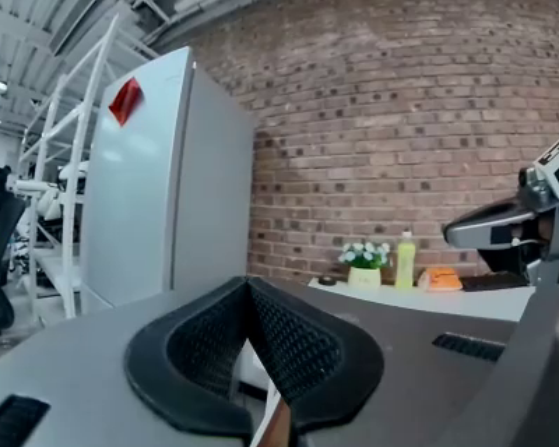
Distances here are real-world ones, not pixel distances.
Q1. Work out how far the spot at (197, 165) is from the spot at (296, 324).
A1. 62.0 centimetres

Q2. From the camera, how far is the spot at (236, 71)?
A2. 106.8 centimetres

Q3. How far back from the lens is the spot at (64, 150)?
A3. 110.7 centimetres

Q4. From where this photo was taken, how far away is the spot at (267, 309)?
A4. 10.1 centimetres

